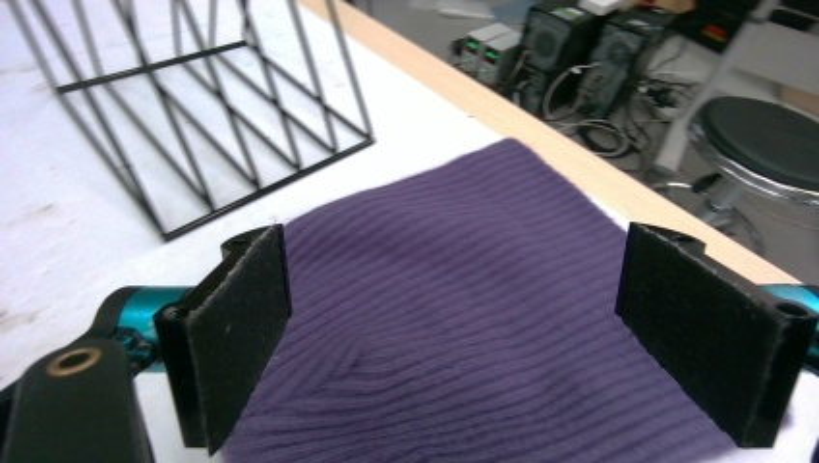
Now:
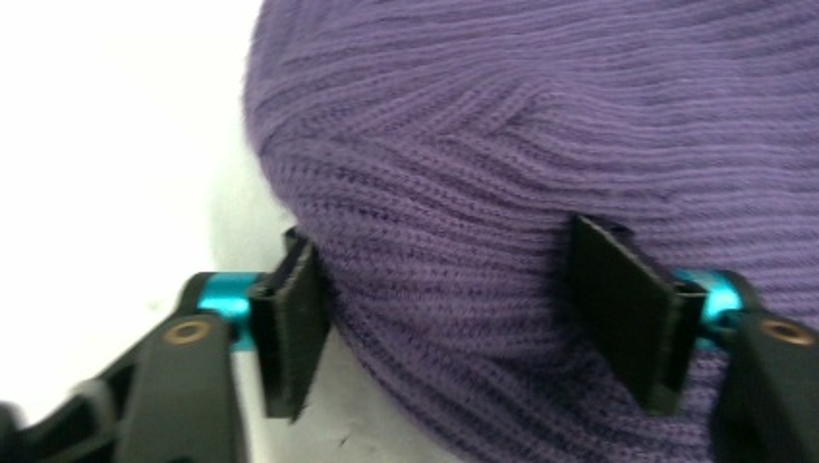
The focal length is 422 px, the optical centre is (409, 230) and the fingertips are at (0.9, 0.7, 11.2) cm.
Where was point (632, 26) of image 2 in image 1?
[412, 286]
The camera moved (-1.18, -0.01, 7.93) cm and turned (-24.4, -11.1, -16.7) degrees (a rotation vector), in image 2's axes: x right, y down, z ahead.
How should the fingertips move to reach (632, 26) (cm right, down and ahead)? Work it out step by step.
In image 1: (412, 286)
Lens distortion: small
Without the rotation = (412, 286) rotated by (24.4, 11.1, 16.7) degrees = (507, 115)
Disparity in x = 507 - 632 = -125 px
Pixels from centre = 507 - 409 = 98 px
Depth = (focal length × move right - pixels from centre × move ahead) / disparity = (422 × (-1.18) - 98 × 7.93) / (-125) = (-497.96 - 777.14) / (-125) = -1275.1 / (-125) = 10.2 cm
Right of the camera = (x - centre x) × depth / focal length = (632 - 409) × 10.2 / 422 = 5.4 cm
Down from the camera = (y - centre y) × depth / focal length = (26 - 230) × 10.2 / 422 = -4.9 cm
Offset = (right, down, depth) - fingertips = (5.4, -4.9, 10.2) - (0.9, 0.7, 11.2) = (4.5, -5.6, -1.0) cm
Between the fingers? no
